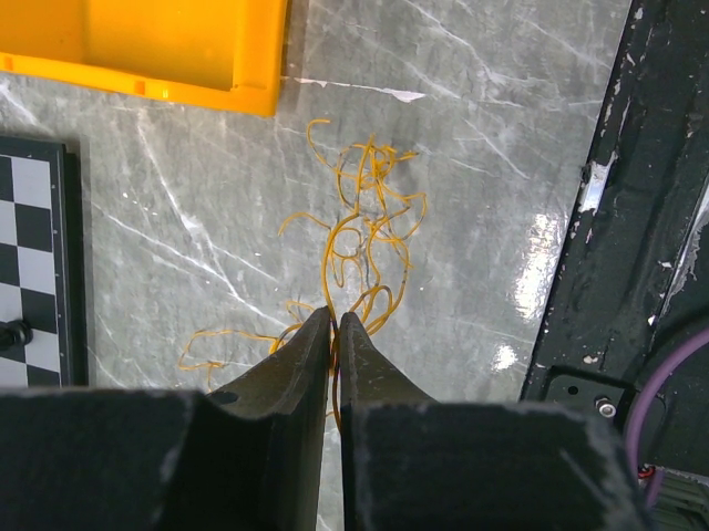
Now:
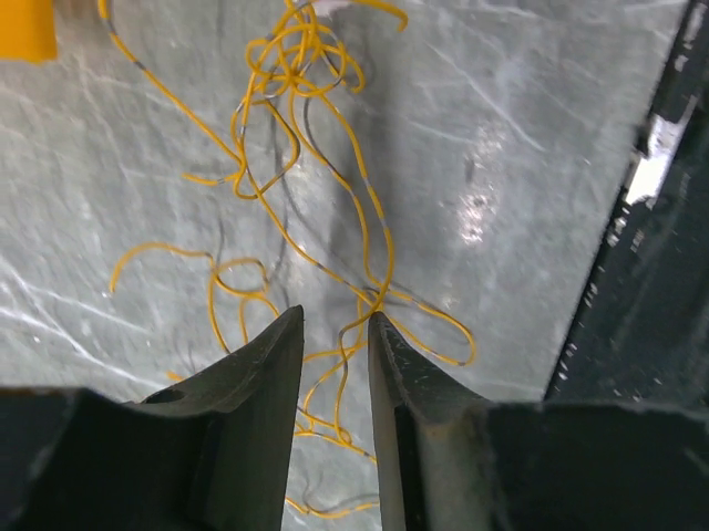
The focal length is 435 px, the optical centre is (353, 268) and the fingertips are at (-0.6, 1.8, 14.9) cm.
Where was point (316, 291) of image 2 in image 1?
[387, 259]
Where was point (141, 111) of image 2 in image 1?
[302, 146]
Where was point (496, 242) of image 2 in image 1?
[500, 233]
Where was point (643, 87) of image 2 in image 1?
[583, 145]
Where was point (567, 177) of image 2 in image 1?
[543, 195]
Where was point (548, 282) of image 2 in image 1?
[534, 262]
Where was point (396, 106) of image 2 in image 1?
[443, 150]
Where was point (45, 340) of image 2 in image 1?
[213, 283]
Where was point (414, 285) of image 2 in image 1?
[448, 259]
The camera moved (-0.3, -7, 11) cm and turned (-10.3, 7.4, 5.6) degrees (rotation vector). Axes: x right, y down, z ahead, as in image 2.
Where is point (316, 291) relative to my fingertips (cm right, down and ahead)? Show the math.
Same point in image 1: (387, 259)
Lens distortion: small
Corrected for the turn = (387, 259) rotated by (10.3, -7.4, -5.6) degrees = (326, 179)
Disparity in y = 179 - 291 = -112 px
Pixels from centre = 179 - 268 = -89 px
Depth = (focal length · move down - pixels from centre · move ahead) / disparity = (435 · (-7) - (-89) · 11) / (-112) = (-3045 - (-979)) / (-112) = -2066 / (-112) = 18.4 cm
Right of the camera = (x - centre x) · depth / focal length = (316 - 353) · 18.4 / 435 = -1.6 cm
Down from the camera = (y - centre y) · depth / focal length = (291 - 268) · 18.4 / 435 = 1.0 cm
Offset = (right, down, depth) - fingertips = (-1.6, 1.0, 18.4) - (-0.6, 1.8, 14.9) = (-1.0, -0.8, 3.5) cm
Between the fingers? no
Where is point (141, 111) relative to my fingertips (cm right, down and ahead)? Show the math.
Same point in image 1: (302, 146)
Lens distortion: small
Corrected for the turn = (302, 146) rotated by (10.3, -7.4, -5.6) degrees = (221, 61)
Disparity in x = 221 - 141 = 80 px
Pixels from centre = 221 - 353 = -132 px
Depth = (focal length · move right - pixels from centre · move ahead) / disparity = (435 · (-0.3) - (-132) · 11) / 80 = (-130.5 - (-1452)) / 80 = 1321.5 / 80 = 16.5 cm
Right of the camera = (x - centre x) · depth / focal length = (141 - 353) · 16.5 / 435 = -8.0 cm
Down from the camera = (y - centre y) · depth / focal length = (111 - 268) · 16.5 / 435 = -6.0 cm
Offset = (right, down, depth) - fingertips = (-8.0, -6.0, 16.5) - (-0.6, 1.8, 14.9) = (-7.4, -7.8, 1.6) cm
Between the fingers? no
